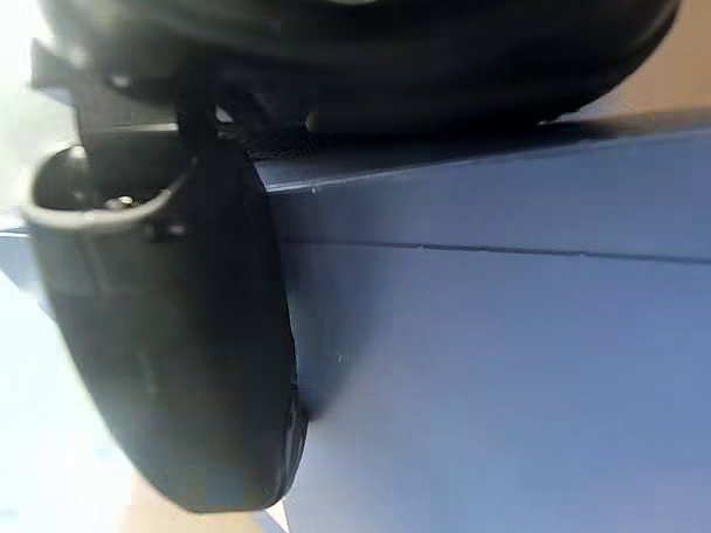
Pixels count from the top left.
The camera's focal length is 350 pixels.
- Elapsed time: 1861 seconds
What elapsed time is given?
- The elapsed time given is 1861 seconds.
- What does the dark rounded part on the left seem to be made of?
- It seems to be made of plastic.
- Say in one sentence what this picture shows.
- It is a close-up of dark gripper parts against a smooth blue surface, with a very bright area on the left.
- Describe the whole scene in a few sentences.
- A rounded black finger-like part hangs down on the left, and another dark curved part runs across the top. Behind them is a flat blue surface with a thin dark line running across it. The left edge is washed out by bright light, and there is a patch of brown in the upper right corner.
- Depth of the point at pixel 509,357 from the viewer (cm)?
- 5.2 cm
